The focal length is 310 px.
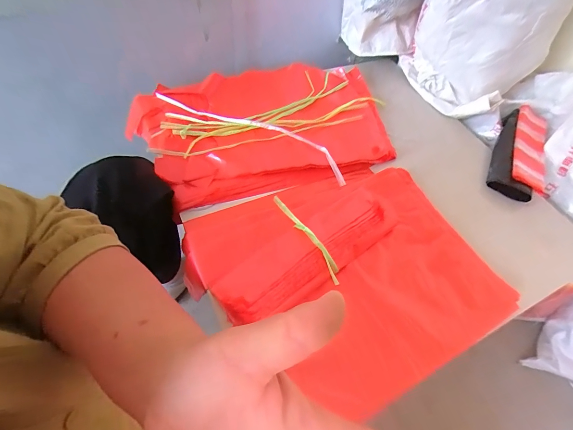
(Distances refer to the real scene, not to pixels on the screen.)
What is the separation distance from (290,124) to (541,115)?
681 millimetres

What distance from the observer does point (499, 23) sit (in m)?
0.69

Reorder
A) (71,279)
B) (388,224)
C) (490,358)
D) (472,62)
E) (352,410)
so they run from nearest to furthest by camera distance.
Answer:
1. (71,279)
2. (352,410)
3. (388,224)
4. (472,62)
5. (490,358)

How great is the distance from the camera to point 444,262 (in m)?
0.59

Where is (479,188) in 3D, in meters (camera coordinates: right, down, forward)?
(0.453, -0.063, 0.733)

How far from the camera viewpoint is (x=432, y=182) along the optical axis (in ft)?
2.40

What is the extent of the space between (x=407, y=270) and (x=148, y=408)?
518mm

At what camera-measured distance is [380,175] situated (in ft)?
2.24

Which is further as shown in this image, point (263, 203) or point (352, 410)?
point (263, 203)

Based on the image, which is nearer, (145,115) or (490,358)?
(145,115)

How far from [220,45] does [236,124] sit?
0.776 feet

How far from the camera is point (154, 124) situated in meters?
0.70

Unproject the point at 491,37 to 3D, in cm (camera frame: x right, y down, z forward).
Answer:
(47.1, -40.9, 71.7)

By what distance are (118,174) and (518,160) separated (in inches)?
33.09

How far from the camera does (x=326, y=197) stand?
0.64 metres

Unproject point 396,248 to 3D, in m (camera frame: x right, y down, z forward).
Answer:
(0.212, 0.065, 0.602)

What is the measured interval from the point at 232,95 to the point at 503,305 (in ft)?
2.40

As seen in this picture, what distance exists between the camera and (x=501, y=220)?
68.3cm

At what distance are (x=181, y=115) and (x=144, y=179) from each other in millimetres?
237

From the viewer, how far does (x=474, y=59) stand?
0.77 m

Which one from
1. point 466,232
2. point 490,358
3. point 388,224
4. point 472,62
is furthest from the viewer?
point 490,358

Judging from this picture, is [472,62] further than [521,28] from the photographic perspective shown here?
Yes

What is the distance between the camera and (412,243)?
1.998 ft
